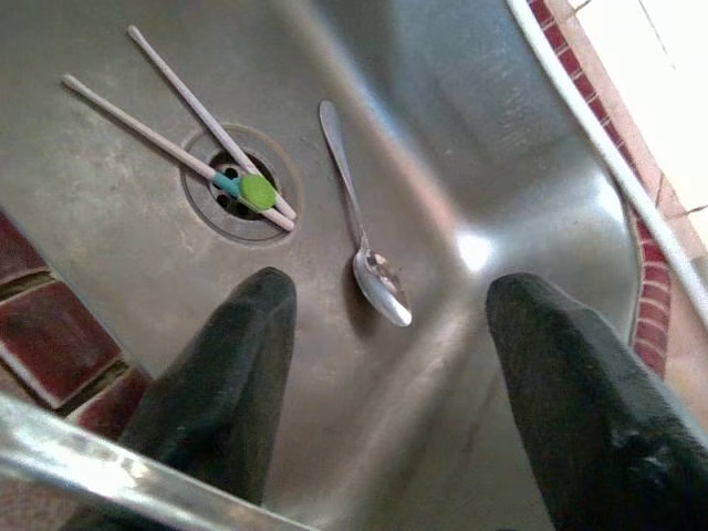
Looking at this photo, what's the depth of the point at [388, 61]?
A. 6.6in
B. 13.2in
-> B.
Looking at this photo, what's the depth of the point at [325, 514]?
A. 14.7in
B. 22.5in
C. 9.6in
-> C.
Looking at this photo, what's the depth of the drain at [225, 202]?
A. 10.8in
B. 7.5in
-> A.
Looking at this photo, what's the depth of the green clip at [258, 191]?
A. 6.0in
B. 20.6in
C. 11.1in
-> C.
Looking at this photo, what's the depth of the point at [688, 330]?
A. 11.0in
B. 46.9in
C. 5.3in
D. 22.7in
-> A.
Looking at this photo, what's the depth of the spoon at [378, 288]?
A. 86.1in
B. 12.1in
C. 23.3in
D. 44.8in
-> B.
